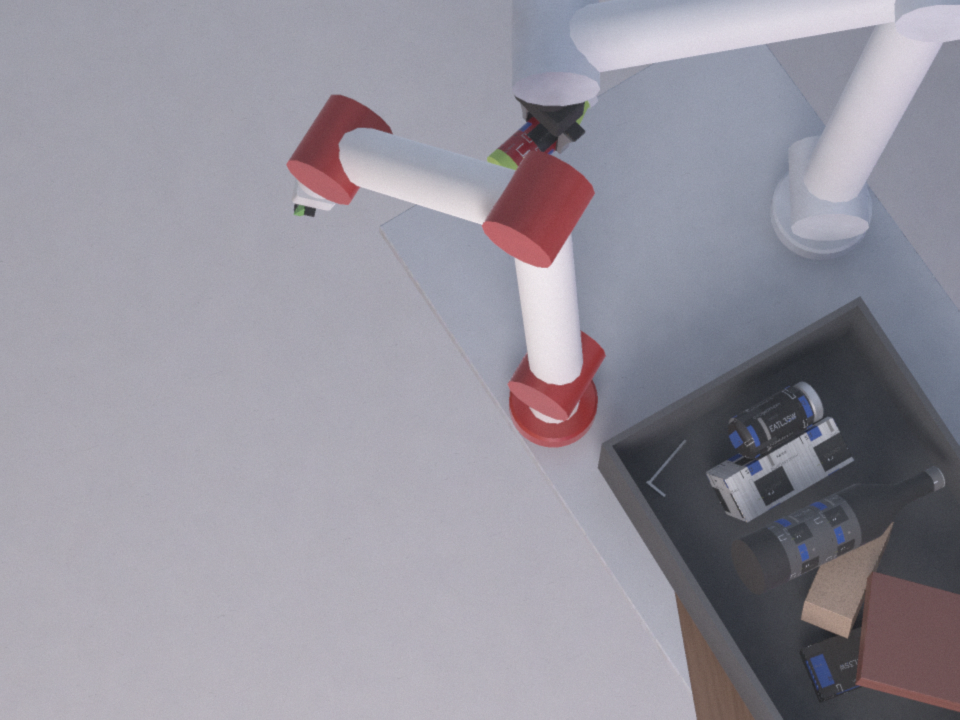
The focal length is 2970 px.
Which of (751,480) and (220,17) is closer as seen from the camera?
(751,480)

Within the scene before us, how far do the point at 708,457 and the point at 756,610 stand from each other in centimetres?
21.7

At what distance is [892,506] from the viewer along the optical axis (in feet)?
12.555

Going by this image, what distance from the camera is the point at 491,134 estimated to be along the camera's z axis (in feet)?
16.440

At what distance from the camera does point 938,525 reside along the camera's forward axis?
3.951m

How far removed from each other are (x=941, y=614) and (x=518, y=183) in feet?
2.990

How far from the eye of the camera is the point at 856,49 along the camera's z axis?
5.063 meters

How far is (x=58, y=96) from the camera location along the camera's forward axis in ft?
16.487

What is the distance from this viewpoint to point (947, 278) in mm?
4940

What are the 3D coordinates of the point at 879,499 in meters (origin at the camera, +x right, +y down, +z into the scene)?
(0.514, 0.179, 3.815)

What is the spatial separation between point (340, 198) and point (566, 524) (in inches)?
54.12

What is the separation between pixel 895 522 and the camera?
3.952 metres

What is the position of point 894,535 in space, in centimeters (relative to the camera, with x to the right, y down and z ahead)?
(55.1, 23.3, 394.6)

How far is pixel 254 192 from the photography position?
4.976m

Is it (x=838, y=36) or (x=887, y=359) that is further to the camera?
(x=838, y=36)

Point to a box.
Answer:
(843,587)

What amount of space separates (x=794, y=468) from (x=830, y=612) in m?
0.195

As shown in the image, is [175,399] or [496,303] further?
[175,399]
